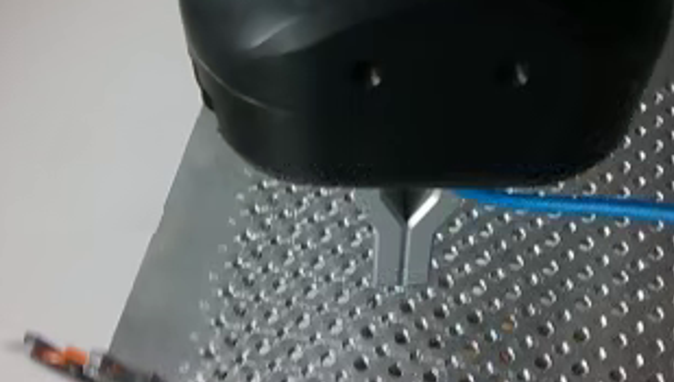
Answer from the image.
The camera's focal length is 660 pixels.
is pixel (123, 378) nearer to camera compared to pixel (548, 354)
=> Yes
Which is nearest the camera out of pixel (149, 236) and the orange-tipped clip @ (64, 356)?
=> orange-tipped clip @ (64, 356)
Pixel (83, 103) and pixel (319, 335): which is further from the camera?
=> pixel (83, 103)
I'd like to know the distance between pixel (123, 378) and the orange-tipped clip @ (64, 356). Report lengths in metres. Digits only.
=> 0.021
Let me know the depth of pixel (343, 289). Report lengths in metres. Digits only.
=> 0.401
